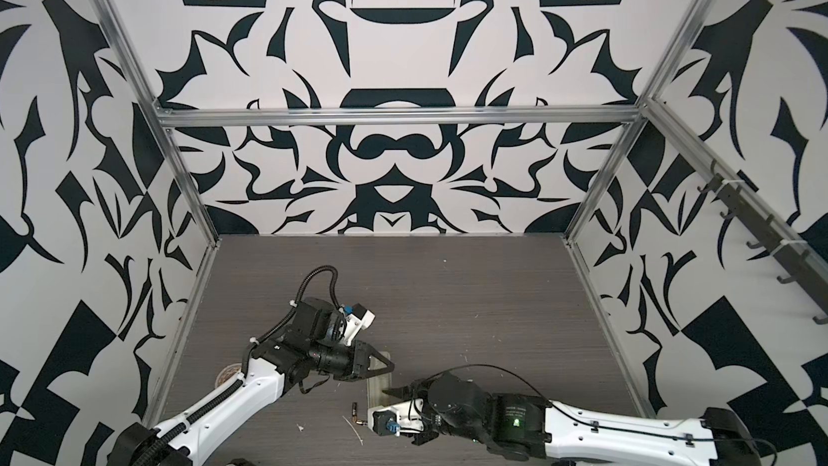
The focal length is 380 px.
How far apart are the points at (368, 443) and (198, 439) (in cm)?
46.9
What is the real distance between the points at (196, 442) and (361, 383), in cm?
51.0
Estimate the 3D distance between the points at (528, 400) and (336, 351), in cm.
33.0
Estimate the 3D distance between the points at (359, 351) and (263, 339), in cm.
17.2
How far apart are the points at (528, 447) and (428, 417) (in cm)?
15.2
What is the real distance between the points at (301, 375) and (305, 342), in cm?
5.4
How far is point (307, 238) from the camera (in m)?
1.256
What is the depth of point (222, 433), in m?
0.486
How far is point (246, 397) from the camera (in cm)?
52.0
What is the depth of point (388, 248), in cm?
123.8
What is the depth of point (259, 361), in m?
0.580
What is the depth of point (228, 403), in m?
0.497
